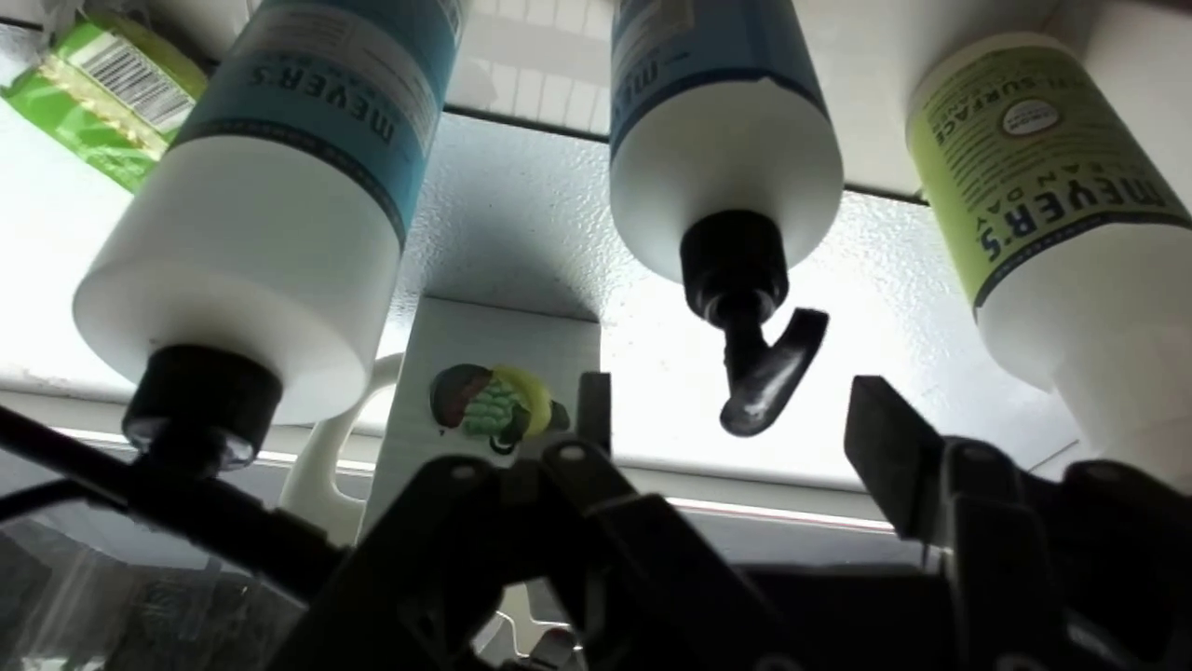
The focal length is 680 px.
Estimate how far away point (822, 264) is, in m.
0.371
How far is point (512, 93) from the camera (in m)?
0.294
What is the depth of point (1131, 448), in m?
0.187
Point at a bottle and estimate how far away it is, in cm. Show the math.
Position in the image: (726, 180)
Opposite edges: (614, 218), (833, 218)
Apparent size = 833 - 614 = 219 px
Physical size ≈ 6.2 cm
Depth = focal length * physical size / apparent size = 680 * 6.2 / 219 = 19.3 cm
